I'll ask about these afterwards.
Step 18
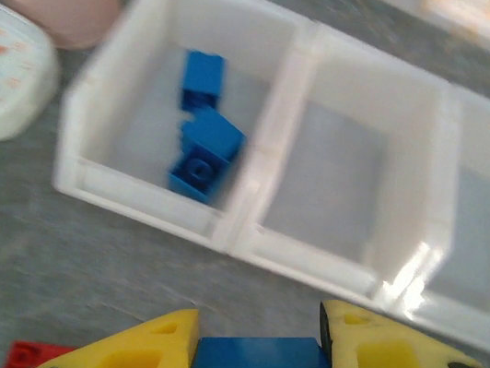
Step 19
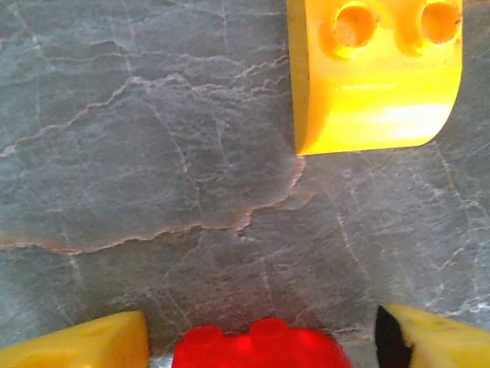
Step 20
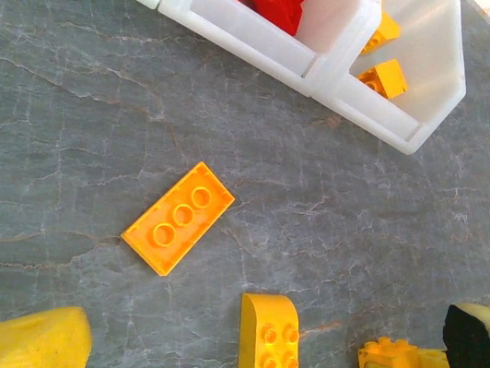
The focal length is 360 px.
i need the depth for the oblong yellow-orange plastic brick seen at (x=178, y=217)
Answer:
Roughly 21 centimeters.
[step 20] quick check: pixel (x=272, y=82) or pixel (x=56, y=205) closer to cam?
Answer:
Pixel (x=56, y=205), it seems.
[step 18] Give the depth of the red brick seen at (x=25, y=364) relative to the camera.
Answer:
Close to 21 centimeters.
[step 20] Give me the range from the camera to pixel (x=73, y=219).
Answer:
It's about 19 centimeters away.
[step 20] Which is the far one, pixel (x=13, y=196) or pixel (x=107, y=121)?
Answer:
Pixel (x=107, y=121) lies farther out.
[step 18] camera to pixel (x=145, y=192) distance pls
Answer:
That's 24 centimeters.
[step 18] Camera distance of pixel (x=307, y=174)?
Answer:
That's 31 centimeters.
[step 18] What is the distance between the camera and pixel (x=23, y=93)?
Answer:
26 centimeters or so.
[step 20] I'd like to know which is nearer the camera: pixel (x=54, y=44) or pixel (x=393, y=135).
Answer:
Pixel (x=54, y=44) is closer.
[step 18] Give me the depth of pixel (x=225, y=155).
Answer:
27 centimeters, roughly.
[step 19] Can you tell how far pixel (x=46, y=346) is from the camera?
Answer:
The camera is 7 centimeters from pixel (x=46, y=346).
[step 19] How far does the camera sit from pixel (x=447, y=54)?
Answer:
Roughly 7 centimeters.
